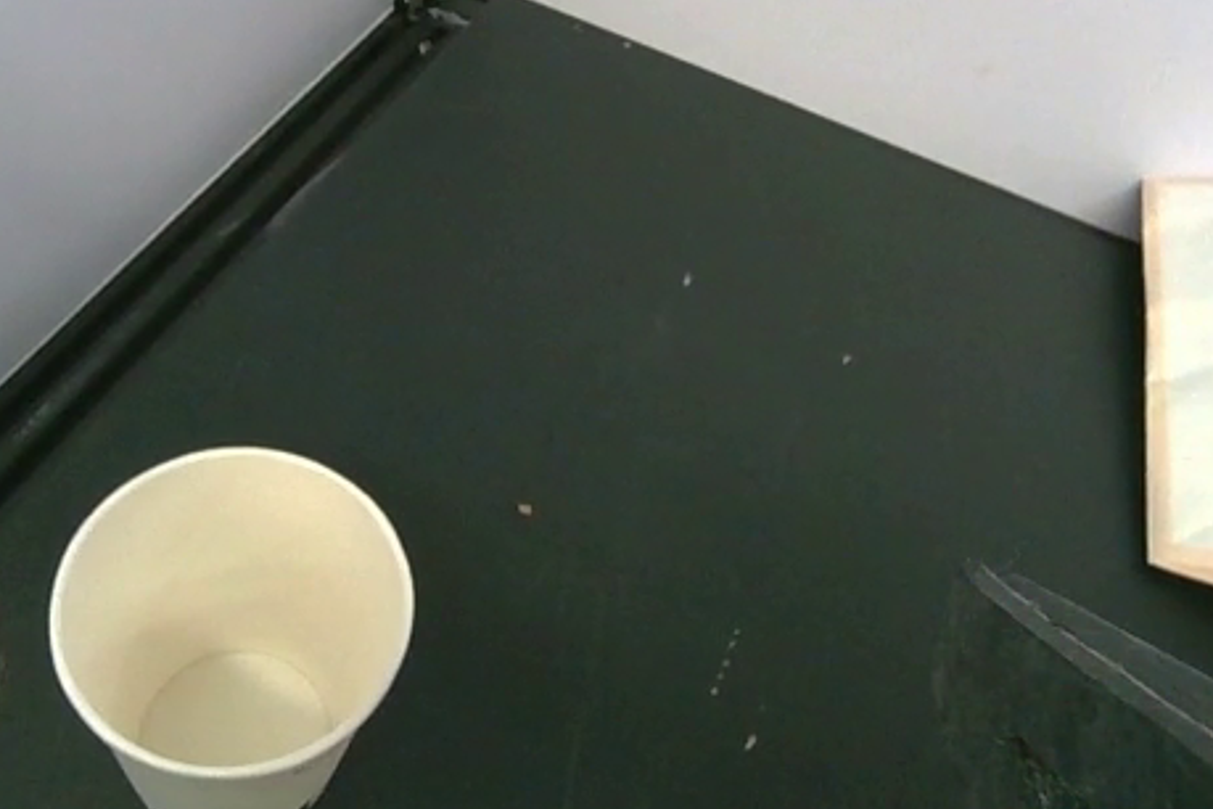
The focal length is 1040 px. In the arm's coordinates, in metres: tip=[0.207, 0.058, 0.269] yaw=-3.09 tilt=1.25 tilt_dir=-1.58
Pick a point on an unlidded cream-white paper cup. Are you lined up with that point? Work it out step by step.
Unlidded cream-white paper cup: pixel (231, 593)
Where the gripper would land if it went straight down: below the image
Gap right in the image ≈ -0.035 m
Gap up in the image ≈ 0.112 m
Image right, in the arm's axes = (cos(yaw), sin(yaw)) = (cos(-3.09), sin(-3.09)) = (-0.999, -0.052)
Image up, in the arm's axes = (-sin(yaw), cos(yaw)) = (0.052, -0.999)
Move = gap right × image right + gap up × image up = -0.035 × (-0.999, -0.052) + 0.112 × (0.052, -0.999) = (0.041, -0.110) m
Target = tip + move = (0.207, 0.058) + (0.041, -0.110) = (0.248, -0.052) m
Length of the move = √(0.041² + (-0.110)²) = 0.117 m
Lined up (within 0.02 m)? 0.117 ≥ 0.02, so no
